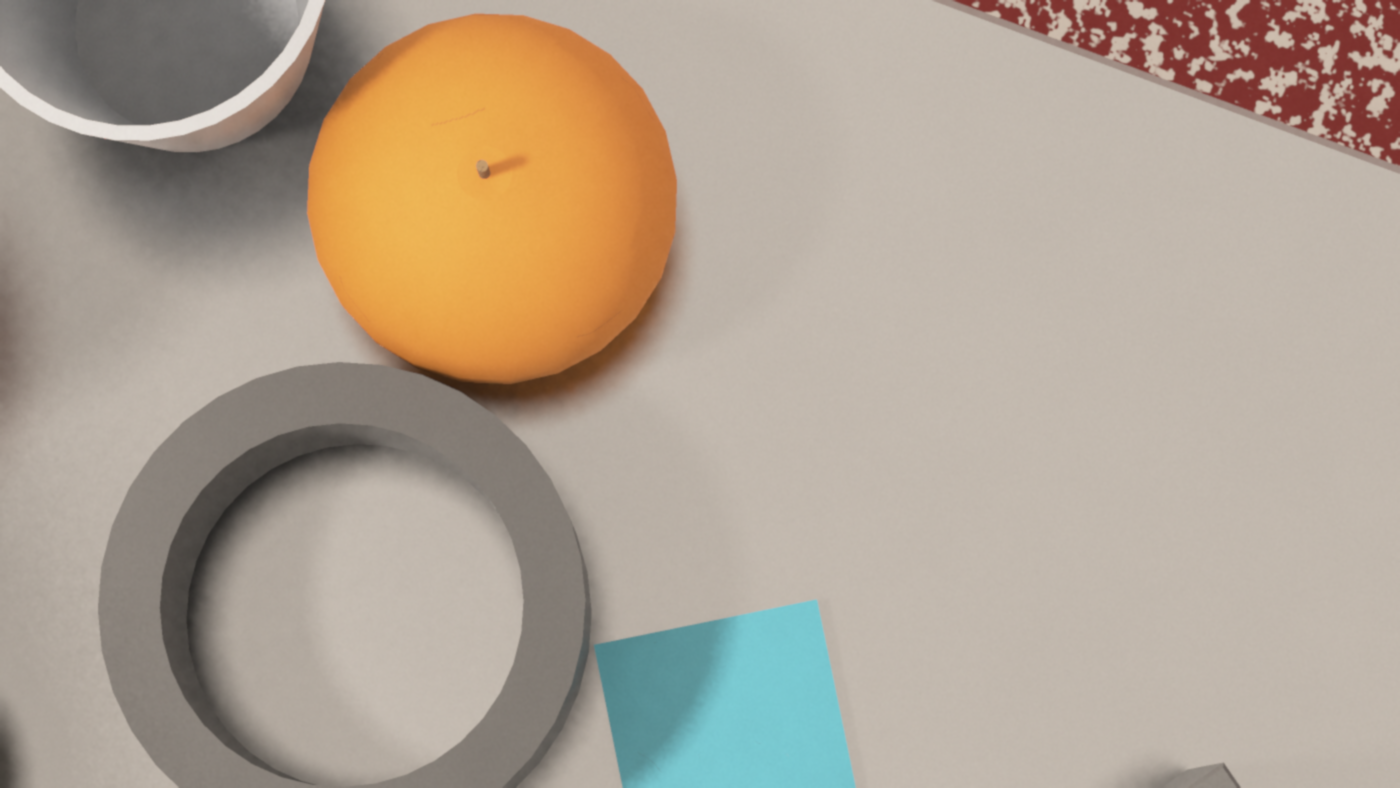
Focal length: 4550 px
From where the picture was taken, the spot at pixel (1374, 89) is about 179.4 cm away.
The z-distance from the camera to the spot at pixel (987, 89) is 100.9 cm.
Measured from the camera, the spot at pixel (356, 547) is 99.9 cm away.
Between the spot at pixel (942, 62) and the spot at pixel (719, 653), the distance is 14.0 cm.
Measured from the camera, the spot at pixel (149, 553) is 95.1 cm away.
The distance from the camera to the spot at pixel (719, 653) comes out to 99.2 cm.
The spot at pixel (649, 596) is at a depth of 99.7 cm.
